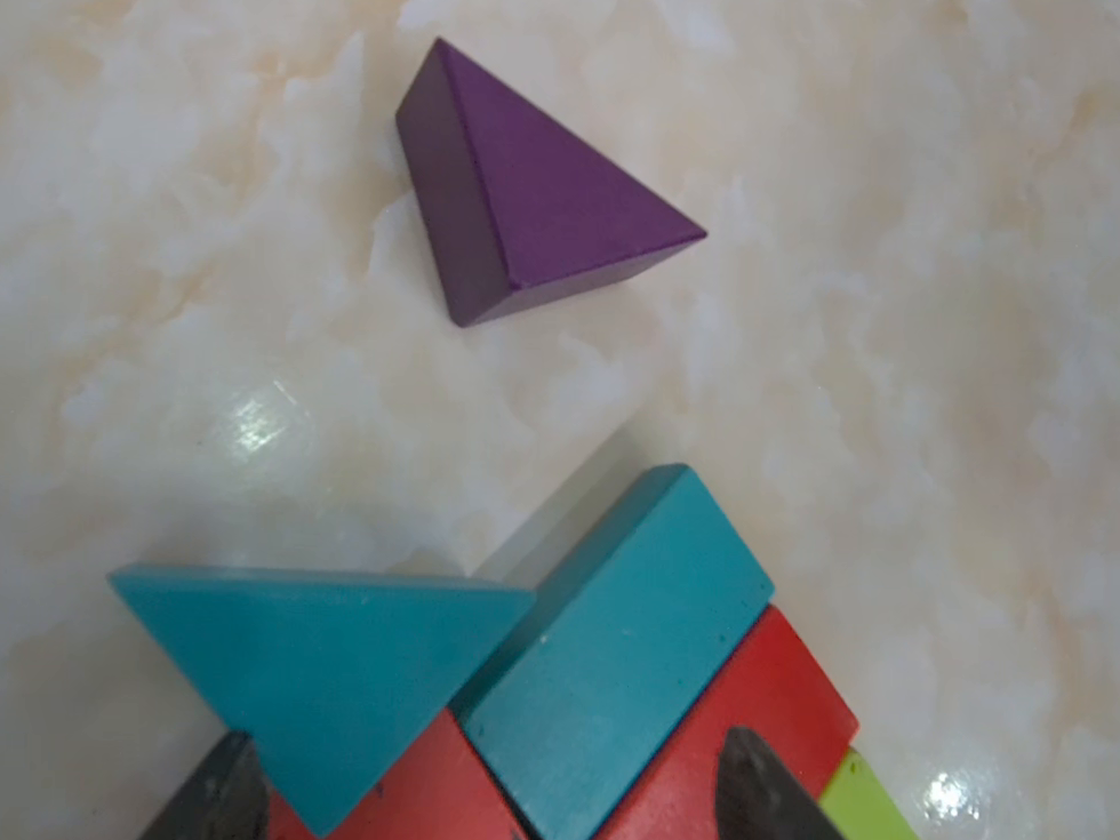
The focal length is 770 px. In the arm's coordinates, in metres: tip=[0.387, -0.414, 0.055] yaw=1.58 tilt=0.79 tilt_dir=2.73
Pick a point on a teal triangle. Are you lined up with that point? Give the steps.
Teal triangle: at (324, 685)
Spot straight below the gripper: (431, 729)
Error right in the image ≈ -0.019 m
Error up in the image ≈ 0.009 m
Image right, in the arm's axes = (cos(yaw), sin(yaw)) = (cos(1.58), sin(1.58)) = (-0.009, 1.000)
Image up, in the arm's axes = (-sin(yaw), cos(yaw)) = (-1.000, -0.009)
Move = error right × image right + error up × image up = -0.019 × (-0.009, 1.000) + 0.009 × (-1.000, -0.009) = (-0.009, -0.019) m
Target = tip + move = (0.387, -0.414) + (-0.009, -0.019) = (0.378, -0.433) m
Length of the move = √((-0.009)² + (-0.019)²) = 0.021 m
Lined up (within 0.02 m)? 0.021 ≥ 0.02, so no
